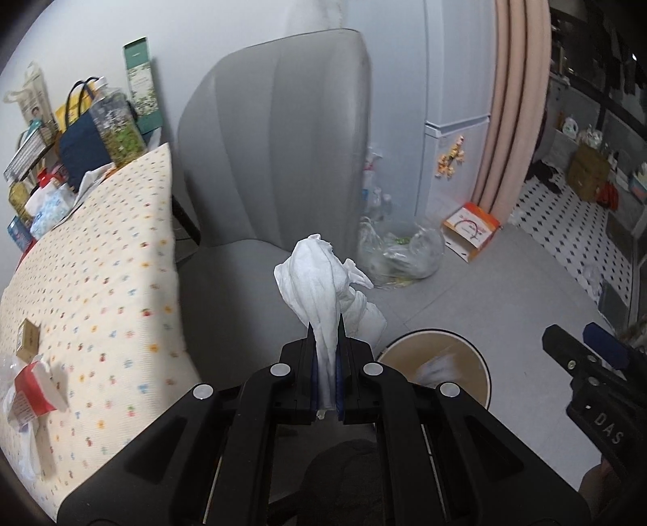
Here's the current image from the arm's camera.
- camera range to the spot at (404, 277) (cm): 91.6
- greater camera distance (the spot at (381, 75), the white tissue wad at (320, 279)): spot at (381, 75)
- the spot at (404, 277) to the white tissue wad at (320, 279) straight line (cm): 86.5
- camera-to-spot at (425, 336) distance (cm): 43.7
- 3D dist the spot at (351, 106) to the spot at (425, 336) (cm): 41.2
